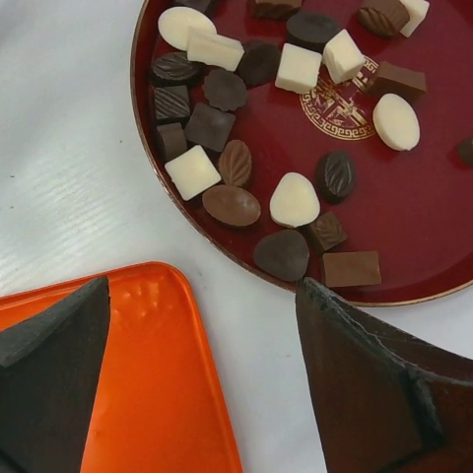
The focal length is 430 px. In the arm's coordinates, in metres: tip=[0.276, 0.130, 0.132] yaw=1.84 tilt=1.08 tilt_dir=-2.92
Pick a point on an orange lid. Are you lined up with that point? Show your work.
Orange lid: at (160, 428)
Going straight down, the gripper lands at: (185, 301)
Error right in the picture ≈ -0.014 m
Error up in the picture ≈ -0.076 m
Picture right, in the arm's axes = (cos(yaw), sin(yaw)) = (cos(1.84), sin(1.84)) = (-0.266, 0.964)
Picture up, in the arm's axes = (-sin(yaw), cos(yaw)) = (-0.964, -0.266)
Move = error right × picture right + error up × picture up = -0.014 × (-0.266, 0.964) + (-0.076) × (-0.964, -0.266) = (0.077, 0.007) m
Target = tip + move = (0.276, 0.130) + (0.077, 0.007) = (0.353, 0.137) m
Distance to move = √(0.077² + 0.007²) = 0.077 m
Lined up (within 0.02 m)? 0.077 ≥ 0.02, so no
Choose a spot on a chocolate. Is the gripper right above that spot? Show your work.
Chocolate: at (282, 251)
Going straight down, the gripper lands at: (185, 301)
Error right in the picture ≈ 0.058 m
Error up in the picture ≈ 0.030 m
Picture right, in the arm's axes = (cos(yaw), sin(yaw)) = (cos(1.84), sin(1.84)) = (-0.266, 0.964)
Picture up, in the arm's axes = (-sin(yaw), cos(yaw)) = (-0.964, -0.266)
Move = error right × picture right + error up × picture up = 0.058 × (-0.266, 0.964) + 0.030 × (-0.964, -0.266) = (-0.044, 0.048) m
Target = tip + move = (0.276, 0.130) + (-0.044, 0.048) = (0.232, 0.178) m
Distance to move = √((-0.044)² + 0.048²) = 0.065 m
Lined up (within 0.02 m)? 0.065 ≥ 0.02, so no
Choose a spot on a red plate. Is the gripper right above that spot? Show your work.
Red plate: at (446, 217)
Going straight down, the gripper lands at: (185, 301)
Error right in the picture ≈ 0.180 m
Error up in the picture ≈ 0.058 m
Picture right, in the arm's axes = (cos(yaw), sin(yaw)) = (cos(1.84), sin(1.84)) = (-0.266, 0.964)
Picture up, in the arm's axes = (-sin(yaw), cos(yaw)) = (-0.964, -0.266)
Move = error right × picture right + error up × picture up = 0.180 × (-0.266, 0.964) + 0.058 × (-0.964, -0.266) = (-0.104, 0.158) m
Target = tip + move = (0.276, 0.130) + (-0.104, 0.158) = (0.172, 0.288) m
Distance to move = √((-0.104)² + 0.158²) = 0.189 m
Lined up (within 0.02 m)? 0.189 ≥ 0.02, so no
